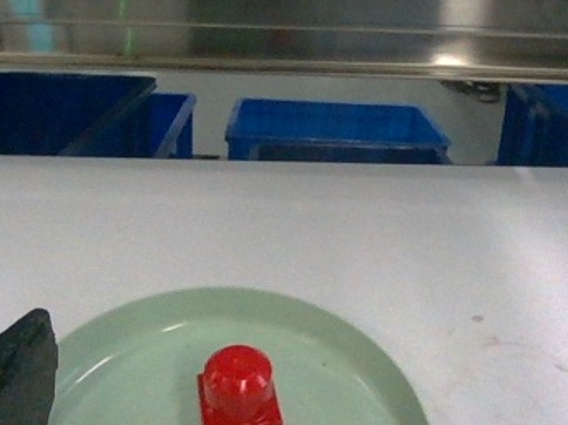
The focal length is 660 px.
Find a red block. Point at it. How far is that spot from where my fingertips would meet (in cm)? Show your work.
Where the fingertips would meet: at (326, 335), depth ≈ 10.1 cm
Red block: at (236, 387), depth ≈ 24.5 cm
Ahead = object depth - fingertip depth = 24.5 - 10.1 = 14.4 cm
Right of the fingertips ≈ -2.0 cm
Down from the fingertips ≈ 5.2 cm
Total distance = √(ahead² + right² + down²) = √(14.4² + (-2.0)² + 5.2²) = 15.4 cm
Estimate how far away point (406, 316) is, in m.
0.365
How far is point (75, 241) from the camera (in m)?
0.421
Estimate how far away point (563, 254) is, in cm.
42.5
